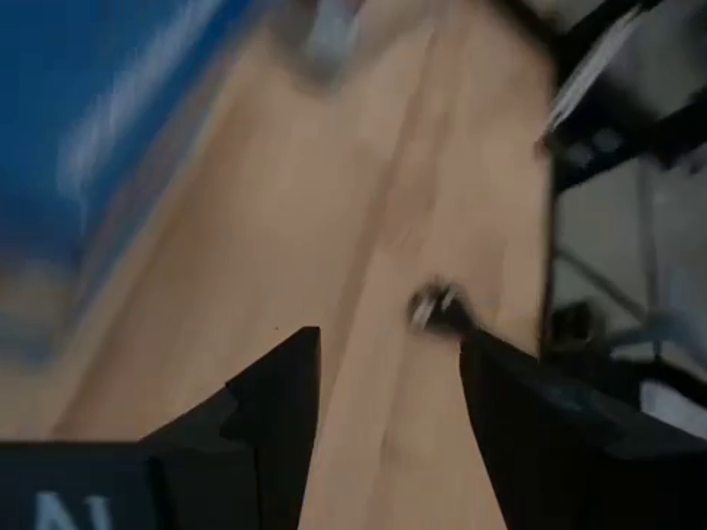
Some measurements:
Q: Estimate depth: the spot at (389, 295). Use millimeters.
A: 375 millimeters.
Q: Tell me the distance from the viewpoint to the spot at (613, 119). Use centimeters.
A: 71.1 centimeters.
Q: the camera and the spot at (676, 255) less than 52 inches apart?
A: Nope.
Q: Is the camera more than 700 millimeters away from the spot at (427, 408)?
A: Nope.
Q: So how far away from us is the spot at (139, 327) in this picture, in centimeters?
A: 26.5 centimeters.
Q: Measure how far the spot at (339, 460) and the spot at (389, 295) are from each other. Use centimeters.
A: 12.8 centimeters.
